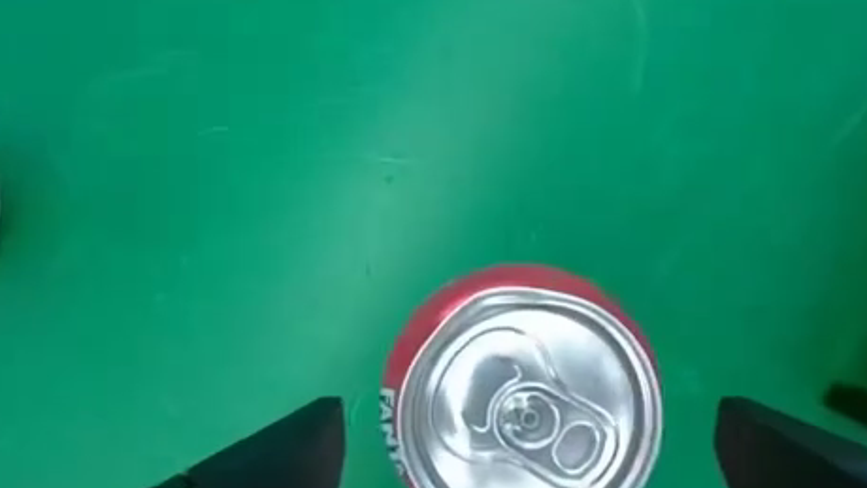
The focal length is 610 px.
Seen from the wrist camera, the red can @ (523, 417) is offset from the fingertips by 0.1 cm left.
